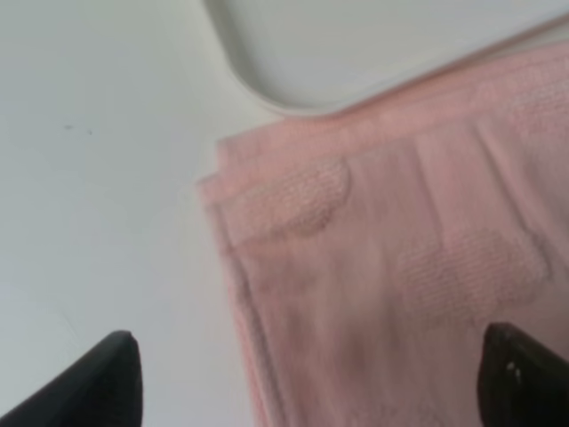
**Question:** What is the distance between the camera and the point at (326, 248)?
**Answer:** 197 millimeters from the camera.

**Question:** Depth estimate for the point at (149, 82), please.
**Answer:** It's 218 millimeters away.

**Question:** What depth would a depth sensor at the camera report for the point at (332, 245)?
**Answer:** I'd say 197 millimeters.

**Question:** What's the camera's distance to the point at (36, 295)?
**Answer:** Its depth is about 201 millimeters.

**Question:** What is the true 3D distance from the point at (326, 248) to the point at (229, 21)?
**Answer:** roughly 101 millimeters

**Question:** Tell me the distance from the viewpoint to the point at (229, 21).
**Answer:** It's 221 millimeters away.

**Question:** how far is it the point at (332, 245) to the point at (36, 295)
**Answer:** My estimate is 110 millimeters.

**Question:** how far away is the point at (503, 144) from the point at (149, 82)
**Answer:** Around 138 millimeters, point to point.

